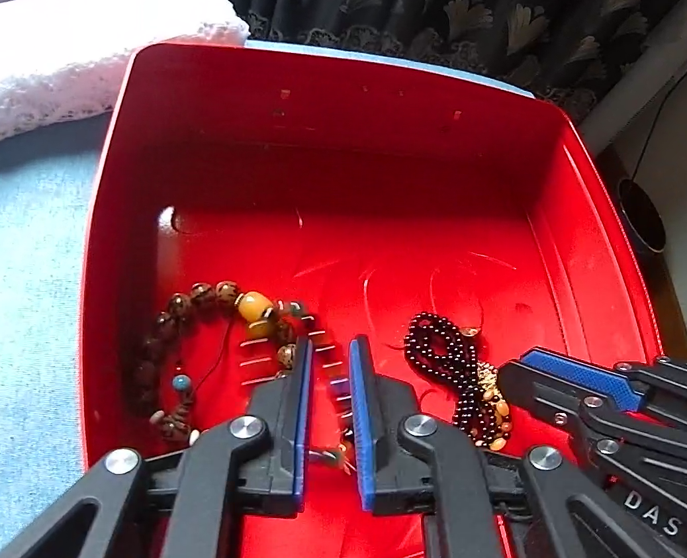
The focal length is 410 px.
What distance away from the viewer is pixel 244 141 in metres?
0.207

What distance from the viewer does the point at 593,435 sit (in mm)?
104

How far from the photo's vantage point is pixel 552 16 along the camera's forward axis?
71.0 centimetres

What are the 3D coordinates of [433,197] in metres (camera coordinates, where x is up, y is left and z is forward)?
(0.049, -0.055, 0.239)

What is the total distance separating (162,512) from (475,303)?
0.192 metres

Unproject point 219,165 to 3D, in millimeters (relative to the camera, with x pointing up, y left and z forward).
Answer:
(59, 66, 201)

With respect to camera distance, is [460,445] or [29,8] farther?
[29,8]

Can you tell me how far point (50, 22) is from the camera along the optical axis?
0.161 m

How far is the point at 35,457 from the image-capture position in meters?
0.122

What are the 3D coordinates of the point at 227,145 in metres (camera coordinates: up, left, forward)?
(0.072, 0.063, 0.204)

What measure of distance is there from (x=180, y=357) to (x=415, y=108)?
17.4 cm

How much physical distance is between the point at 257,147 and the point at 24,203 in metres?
0.133

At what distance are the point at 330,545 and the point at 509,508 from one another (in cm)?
11.6

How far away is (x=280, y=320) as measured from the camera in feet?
0.555

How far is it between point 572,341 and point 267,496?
22.2 cm

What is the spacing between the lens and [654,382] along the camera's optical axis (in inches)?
5.18

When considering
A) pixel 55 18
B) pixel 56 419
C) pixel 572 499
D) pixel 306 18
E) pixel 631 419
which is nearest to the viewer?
pixel 572 499

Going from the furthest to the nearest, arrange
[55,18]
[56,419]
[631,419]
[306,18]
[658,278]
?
1. [658,278]
2. [306,18]
3. [55,18]
4. [56,419]
5. [631,419]

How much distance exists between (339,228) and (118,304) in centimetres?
11.7

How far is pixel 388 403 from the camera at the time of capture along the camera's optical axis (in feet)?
0.306

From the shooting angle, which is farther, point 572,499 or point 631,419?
point 631,419

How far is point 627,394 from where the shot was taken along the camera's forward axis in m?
0.129

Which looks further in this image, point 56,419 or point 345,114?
point 345,114
